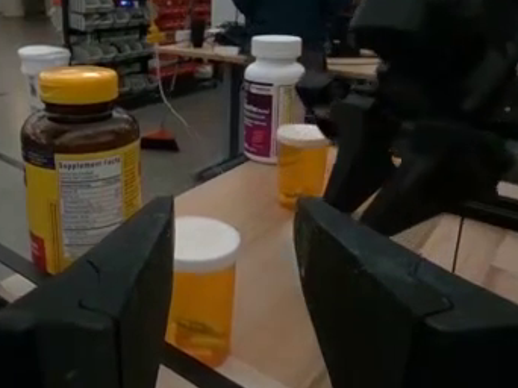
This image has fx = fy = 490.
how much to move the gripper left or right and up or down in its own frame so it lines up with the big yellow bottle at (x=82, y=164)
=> Move the gripper 7.6 cm left and 5.3 cm down.
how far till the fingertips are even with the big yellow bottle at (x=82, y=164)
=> Around 15.7 cm to go.
